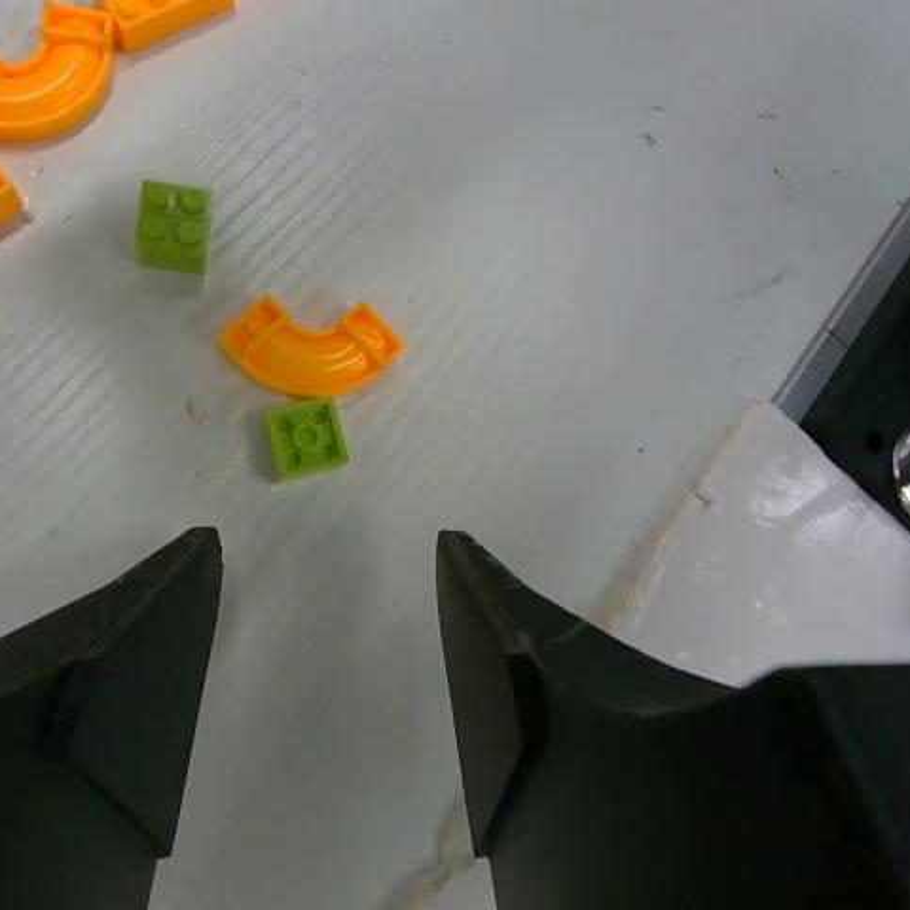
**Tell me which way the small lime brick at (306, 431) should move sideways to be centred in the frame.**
Right

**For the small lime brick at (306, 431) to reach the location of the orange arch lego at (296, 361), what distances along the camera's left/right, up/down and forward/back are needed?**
Left: 0.1 inches, up: 0.7 inches and forward: 0.2 inches

